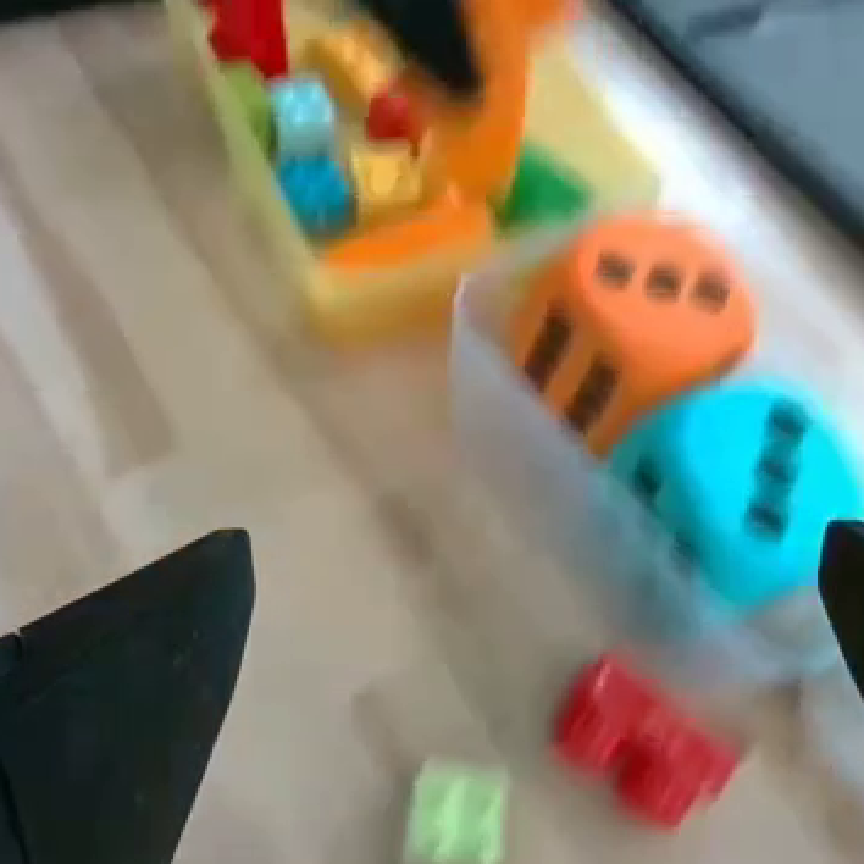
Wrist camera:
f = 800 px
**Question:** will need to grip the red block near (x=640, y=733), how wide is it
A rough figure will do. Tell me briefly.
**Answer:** Approximately 4 cm.

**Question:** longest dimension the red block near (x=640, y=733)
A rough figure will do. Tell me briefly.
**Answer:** It measures roughly 6 cm.

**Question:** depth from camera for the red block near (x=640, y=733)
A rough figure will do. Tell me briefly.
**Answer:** The red block near (x=640, y=733) sits about 30 cm away.

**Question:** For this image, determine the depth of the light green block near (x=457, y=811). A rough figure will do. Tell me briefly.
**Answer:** 28 cm, roughly.

